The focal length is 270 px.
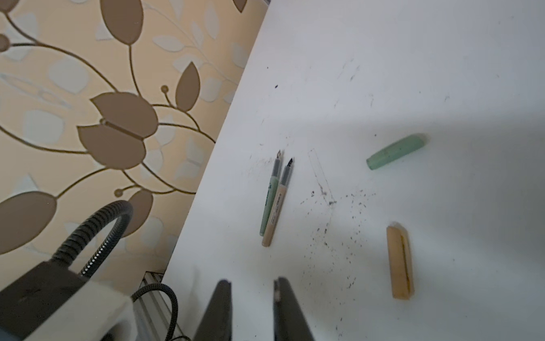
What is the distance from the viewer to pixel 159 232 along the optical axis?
623 mm

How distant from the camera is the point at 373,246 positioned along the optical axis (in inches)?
11.52

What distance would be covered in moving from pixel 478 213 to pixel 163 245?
0.593 metres

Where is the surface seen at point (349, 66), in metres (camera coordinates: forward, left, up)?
(0.392, -0.110, 0.141)

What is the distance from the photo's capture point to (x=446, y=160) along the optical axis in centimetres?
27.2

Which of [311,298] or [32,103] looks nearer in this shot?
[311,298]

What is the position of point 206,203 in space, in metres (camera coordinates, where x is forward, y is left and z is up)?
(0.535, 0.131, -0.059)

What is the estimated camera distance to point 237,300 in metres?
0.394

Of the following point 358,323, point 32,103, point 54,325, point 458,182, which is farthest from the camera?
point 32,103

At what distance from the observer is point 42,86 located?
1.418 feet

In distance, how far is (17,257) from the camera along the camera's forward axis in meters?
0.457

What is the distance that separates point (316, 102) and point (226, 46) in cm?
36.0

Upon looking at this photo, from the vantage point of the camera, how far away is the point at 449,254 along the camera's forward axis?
0.816ft

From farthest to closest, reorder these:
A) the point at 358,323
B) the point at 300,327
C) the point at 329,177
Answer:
the point at 329,177 > the point at 358,323 > the point at 300,327

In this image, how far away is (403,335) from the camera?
0.253m

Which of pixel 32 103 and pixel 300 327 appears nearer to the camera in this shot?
pixel 300 327

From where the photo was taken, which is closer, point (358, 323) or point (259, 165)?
point (358, 323)

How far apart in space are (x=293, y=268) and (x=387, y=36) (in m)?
0.308

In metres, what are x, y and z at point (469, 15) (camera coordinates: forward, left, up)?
(0.299, -0.211, 0.157)

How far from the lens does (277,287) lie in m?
0.099

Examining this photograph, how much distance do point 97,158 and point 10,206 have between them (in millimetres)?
151

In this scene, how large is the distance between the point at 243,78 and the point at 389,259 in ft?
1.522

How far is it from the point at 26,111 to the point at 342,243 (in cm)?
54.0
